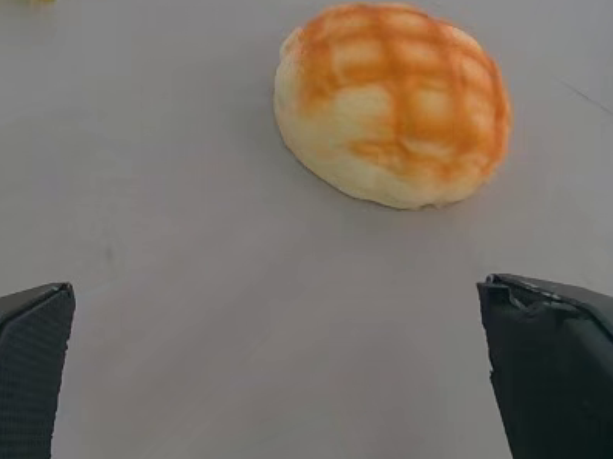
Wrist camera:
Q: Would a 47 mm slot accommodate the orange snack widthwise? Yes or no?
A: No.
